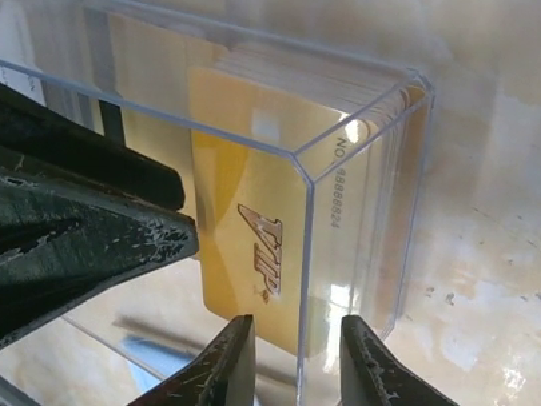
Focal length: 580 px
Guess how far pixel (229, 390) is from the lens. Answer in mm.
92 mm
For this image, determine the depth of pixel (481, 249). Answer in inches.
6.4 in
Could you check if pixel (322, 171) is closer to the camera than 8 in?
yep
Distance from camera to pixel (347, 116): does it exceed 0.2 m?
nope
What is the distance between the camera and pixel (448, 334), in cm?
18.4 cm
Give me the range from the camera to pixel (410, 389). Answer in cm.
9.1 cm
